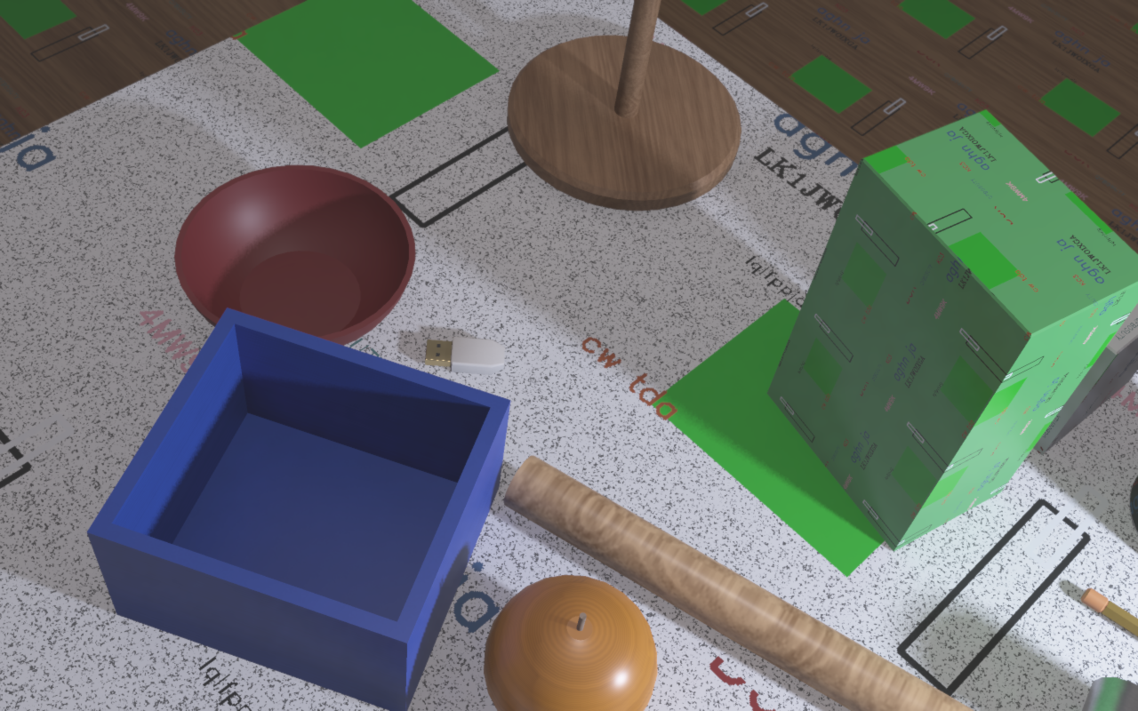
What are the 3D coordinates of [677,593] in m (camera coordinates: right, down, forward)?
(0.044, 0.098, 0.546)

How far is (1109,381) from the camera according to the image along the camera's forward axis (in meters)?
0.611

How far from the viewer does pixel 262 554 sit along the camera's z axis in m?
0.553

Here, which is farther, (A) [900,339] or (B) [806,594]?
(B) [806,594]

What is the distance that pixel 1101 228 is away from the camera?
50.0 cm

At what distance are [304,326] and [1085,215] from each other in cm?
34.4

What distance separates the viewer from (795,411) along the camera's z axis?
2.028 feet

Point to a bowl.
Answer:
(297, 251)

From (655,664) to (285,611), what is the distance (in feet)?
0.455

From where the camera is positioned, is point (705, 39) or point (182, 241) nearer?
point (182, 241)

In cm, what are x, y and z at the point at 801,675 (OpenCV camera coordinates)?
(9.4, 12.9, 53.5)

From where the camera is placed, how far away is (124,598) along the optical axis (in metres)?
0.517

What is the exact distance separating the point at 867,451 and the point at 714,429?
75mm

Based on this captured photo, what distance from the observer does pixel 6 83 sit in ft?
6.078

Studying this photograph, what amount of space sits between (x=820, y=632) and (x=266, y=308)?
0.962ft

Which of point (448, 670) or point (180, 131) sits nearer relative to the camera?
point (448, 670)

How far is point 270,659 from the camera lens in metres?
0.519

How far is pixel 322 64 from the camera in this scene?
737mm

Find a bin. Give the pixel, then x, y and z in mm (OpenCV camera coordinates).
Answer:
(305, 508), at (-113, 66, 568)
